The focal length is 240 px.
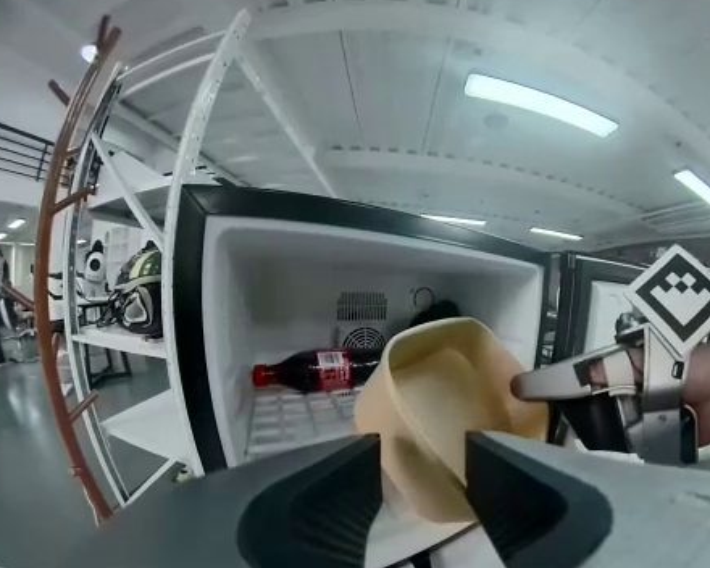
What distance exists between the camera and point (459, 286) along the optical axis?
427mm

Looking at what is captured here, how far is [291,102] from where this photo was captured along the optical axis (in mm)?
1998

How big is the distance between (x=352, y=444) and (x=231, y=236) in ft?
0.536

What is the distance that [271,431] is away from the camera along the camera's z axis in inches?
9.54

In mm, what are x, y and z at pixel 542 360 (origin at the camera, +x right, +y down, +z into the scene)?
(267, 108, 270)

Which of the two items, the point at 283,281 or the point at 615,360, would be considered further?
the point at 283,281

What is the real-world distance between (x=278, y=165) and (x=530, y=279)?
1475 mm

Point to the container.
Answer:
[441, 400]

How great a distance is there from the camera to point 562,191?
2.583 m

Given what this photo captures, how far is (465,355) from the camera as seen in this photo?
165 millimetres

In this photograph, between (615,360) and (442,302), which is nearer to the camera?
(615,360)

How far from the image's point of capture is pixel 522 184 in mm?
2798

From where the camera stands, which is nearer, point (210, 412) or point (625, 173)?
point (210, 412)

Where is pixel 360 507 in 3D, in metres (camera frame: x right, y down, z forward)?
(-0.003, 0.086, 0.073)

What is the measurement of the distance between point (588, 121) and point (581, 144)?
101.6 cm

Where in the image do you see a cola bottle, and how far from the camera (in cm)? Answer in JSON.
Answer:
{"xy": [312, 371], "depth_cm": 31.6}

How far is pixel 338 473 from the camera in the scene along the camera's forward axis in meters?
0.065

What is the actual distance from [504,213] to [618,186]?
2023mm

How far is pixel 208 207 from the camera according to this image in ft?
0.541
